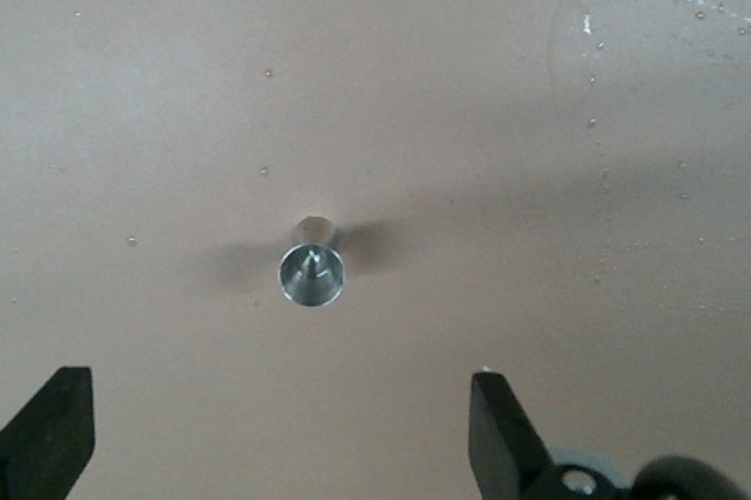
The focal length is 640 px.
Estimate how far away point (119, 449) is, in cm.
60.1
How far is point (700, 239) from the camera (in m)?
0.572
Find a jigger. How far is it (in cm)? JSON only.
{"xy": [311, 272], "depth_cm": 47.7}
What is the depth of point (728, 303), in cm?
57.7
